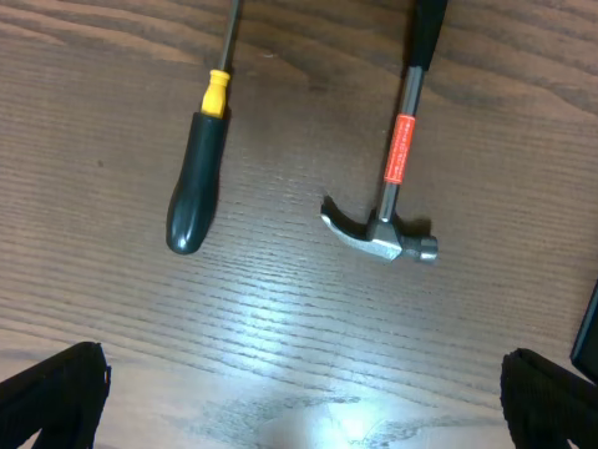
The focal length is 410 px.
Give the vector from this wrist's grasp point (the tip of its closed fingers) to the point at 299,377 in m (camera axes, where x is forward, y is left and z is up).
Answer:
(0.156, 0.000, -0.061)

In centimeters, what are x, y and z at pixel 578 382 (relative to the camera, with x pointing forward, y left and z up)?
(7.5, -5.3, -3.0)

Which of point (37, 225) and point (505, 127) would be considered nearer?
point (505, 127)

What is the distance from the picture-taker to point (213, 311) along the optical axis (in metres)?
0.246

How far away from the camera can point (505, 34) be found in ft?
0.690

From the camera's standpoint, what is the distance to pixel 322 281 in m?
0.239

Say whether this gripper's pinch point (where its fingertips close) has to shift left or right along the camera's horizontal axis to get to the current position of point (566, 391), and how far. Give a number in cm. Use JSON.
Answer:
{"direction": "right", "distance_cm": 4.8}

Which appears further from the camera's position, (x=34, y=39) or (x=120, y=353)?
(x=120, y=353)

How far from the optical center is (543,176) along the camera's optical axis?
0.222 meters

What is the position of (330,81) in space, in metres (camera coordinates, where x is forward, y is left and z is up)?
(0.219, -0.017, 0.077)

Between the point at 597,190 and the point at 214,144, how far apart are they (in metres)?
0.213

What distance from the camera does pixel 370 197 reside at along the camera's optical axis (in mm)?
229

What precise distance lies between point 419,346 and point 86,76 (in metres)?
0.247

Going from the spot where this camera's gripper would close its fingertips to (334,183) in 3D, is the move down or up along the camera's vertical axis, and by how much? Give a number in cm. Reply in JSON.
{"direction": "up", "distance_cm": 5.7}

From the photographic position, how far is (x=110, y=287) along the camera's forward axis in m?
0.247

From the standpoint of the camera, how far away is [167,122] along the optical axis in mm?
228

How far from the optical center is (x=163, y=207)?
23.6 centimetres

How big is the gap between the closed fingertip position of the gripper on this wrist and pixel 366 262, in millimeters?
146

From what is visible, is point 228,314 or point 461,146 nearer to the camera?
point 461,146

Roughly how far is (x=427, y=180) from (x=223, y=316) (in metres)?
0.144

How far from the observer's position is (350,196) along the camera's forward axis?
9.04 inches

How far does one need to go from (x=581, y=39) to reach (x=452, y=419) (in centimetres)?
23.0

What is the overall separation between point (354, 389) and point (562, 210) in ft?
0.530

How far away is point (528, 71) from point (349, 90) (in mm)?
96

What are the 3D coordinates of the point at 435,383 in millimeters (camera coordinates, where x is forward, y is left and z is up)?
(247, -84, -98)
